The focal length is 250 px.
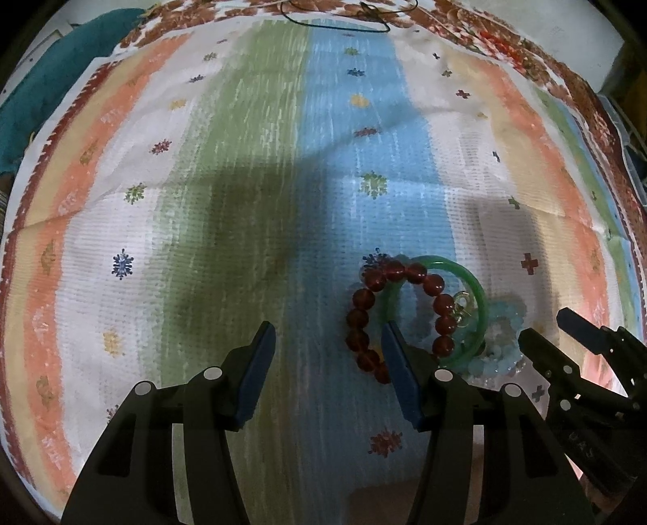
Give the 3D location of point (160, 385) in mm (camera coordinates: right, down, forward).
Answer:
(-105, 74, 116)

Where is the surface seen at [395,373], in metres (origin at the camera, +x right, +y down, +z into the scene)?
(0.028, 0.044, 0.092)

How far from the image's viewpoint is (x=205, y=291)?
14.0 cm

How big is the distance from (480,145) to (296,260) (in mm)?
213

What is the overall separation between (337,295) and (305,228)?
0.156ft

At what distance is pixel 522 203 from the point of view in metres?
0.182

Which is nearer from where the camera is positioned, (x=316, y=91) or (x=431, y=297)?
(x=431, y=297)

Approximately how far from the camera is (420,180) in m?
0.175

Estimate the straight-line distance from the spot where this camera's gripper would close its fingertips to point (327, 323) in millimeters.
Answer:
13

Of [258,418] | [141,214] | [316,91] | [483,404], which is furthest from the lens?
[316,91]

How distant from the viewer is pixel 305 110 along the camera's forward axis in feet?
0.625

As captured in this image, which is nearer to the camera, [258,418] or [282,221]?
[258,418]

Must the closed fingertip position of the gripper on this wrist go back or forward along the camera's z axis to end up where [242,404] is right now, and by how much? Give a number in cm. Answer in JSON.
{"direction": "back", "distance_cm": 6.2}

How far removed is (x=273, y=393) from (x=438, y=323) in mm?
103

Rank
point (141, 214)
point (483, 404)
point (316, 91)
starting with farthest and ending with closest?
point (316, 91) > point (141, 214) > point (483, 404)

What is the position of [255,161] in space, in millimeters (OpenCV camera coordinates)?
(-54, -79, 170)

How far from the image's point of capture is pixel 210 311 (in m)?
0.136

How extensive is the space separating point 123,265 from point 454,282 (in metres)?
0.237

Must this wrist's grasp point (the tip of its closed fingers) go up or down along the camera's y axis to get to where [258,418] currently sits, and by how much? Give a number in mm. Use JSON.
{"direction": "down", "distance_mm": 53}

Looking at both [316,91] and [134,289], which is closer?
[134,289]

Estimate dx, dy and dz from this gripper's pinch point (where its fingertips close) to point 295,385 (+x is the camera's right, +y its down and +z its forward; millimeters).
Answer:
(-18, 33, -1)

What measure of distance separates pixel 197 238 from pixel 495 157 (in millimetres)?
278

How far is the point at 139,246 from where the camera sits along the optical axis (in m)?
0.141

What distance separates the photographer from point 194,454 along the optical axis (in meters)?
0.042

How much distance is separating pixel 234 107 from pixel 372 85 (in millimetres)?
145

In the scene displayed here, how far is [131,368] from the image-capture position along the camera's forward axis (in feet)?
0.380

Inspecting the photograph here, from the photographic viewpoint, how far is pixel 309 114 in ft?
0.620
